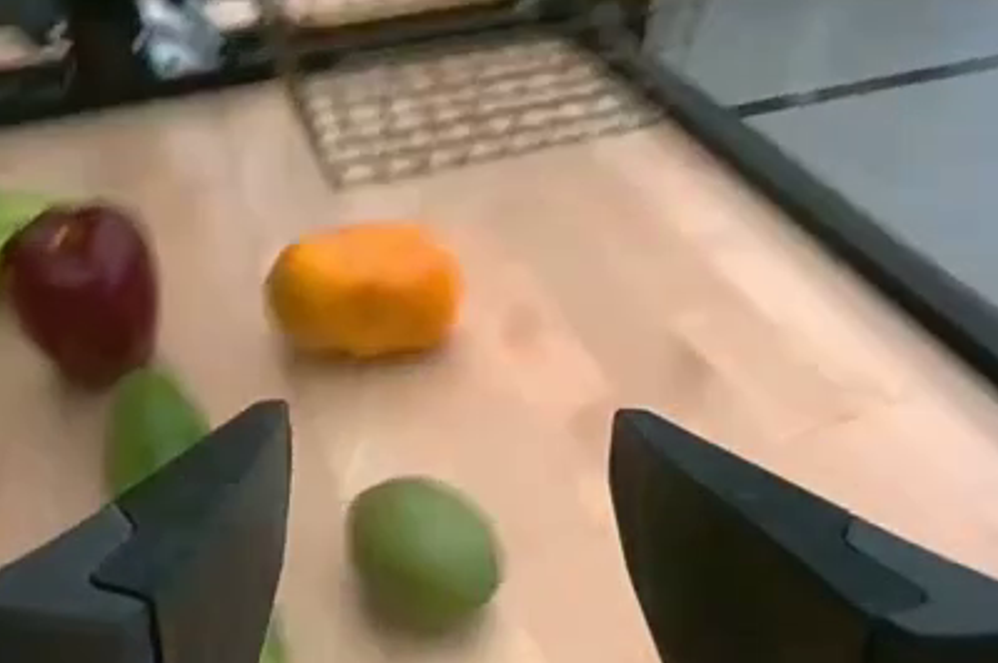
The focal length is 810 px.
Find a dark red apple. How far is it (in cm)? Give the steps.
Position in the image: (76, 257)
Endpoints: (23, 329), (150, 256)
Apparent size = sqrt((150 - 23)^2 + (329 - 256)^2) = 146 px
True size ≈ 6.3 cm
Depth = focal length * true size / apparent size = 810 * 6.3 / 146 = 35.0 cm
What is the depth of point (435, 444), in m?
0.359
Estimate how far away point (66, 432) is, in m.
0.369
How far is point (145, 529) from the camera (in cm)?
6.9
